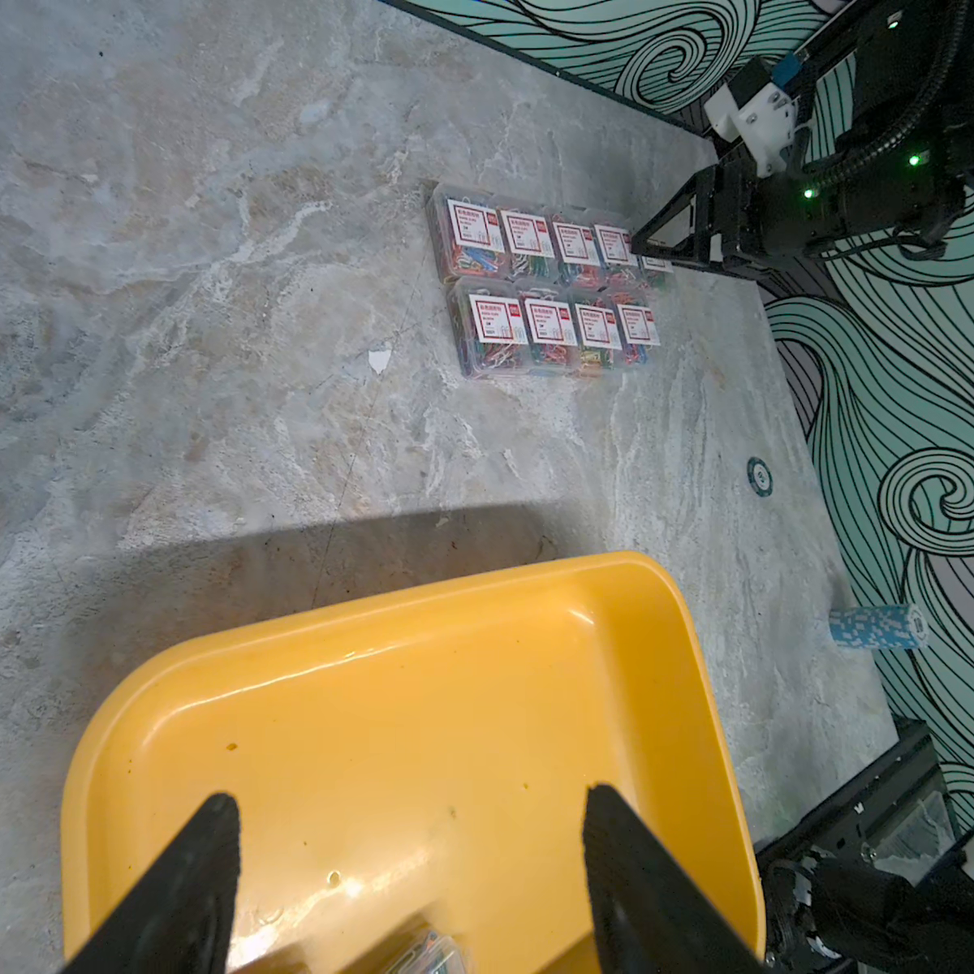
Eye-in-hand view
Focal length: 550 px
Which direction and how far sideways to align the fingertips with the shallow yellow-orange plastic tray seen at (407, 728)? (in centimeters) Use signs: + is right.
-0.2
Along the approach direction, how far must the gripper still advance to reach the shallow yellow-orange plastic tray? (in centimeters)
16.0
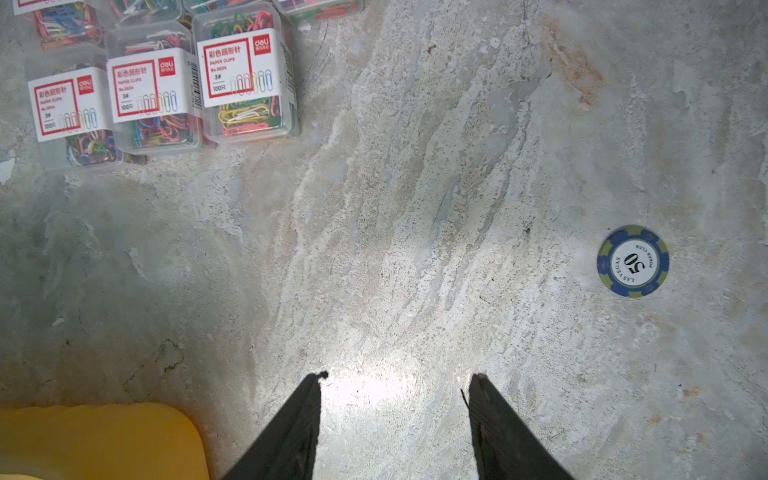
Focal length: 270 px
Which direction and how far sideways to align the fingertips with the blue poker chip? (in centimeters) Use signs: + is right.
14.9
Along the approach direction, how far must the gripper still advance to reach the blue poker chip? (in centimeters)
8.3
